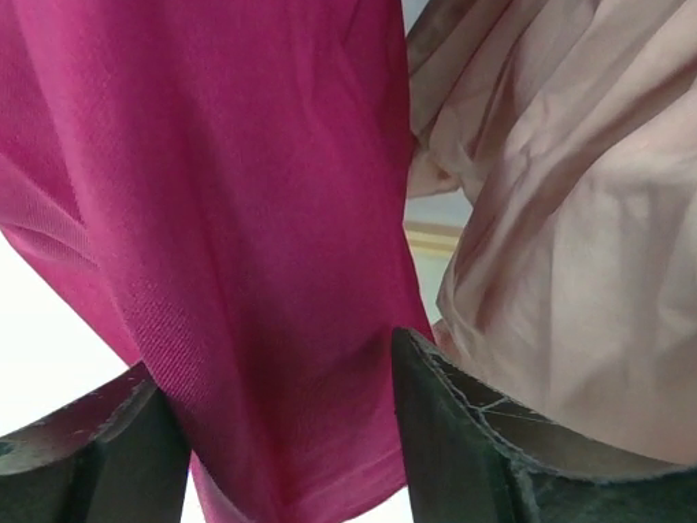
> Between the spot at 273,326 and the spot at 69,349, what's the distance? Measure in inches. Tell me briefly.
The spot at 69,349 lies at a distance from the spot at 273,326 of about 17.6 inches.
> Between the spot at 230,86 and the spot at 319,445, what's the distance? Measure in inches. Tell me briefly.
The spot at 319,445 lies at a distance from the spot at 230,86 of about 3.4 inches.
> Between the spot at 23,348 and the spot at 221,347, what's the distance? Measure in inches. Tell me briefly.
The spot at 221,347 lies at a distance from the spot at 23,348 of about 18.9 inches.
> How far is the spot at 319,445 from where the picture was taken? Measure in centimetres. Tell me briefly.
The spot at 319,445 has a depth from the camera of 14.4 centimetres.
